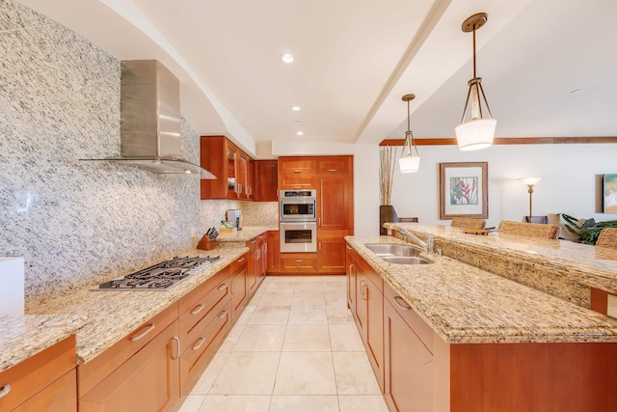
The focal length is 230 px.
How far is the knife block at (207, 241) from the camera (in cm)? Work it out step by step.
Edges: (197, 244), (215, 243)
Real span ~ 20.0 cm
Span in the image = sqrt((215 - 197)**2 + (244 - 243)**2) = 18 px
Depth = focal length * real span / span in the image = 230 * 20.0 / 18 = 255.6 cm
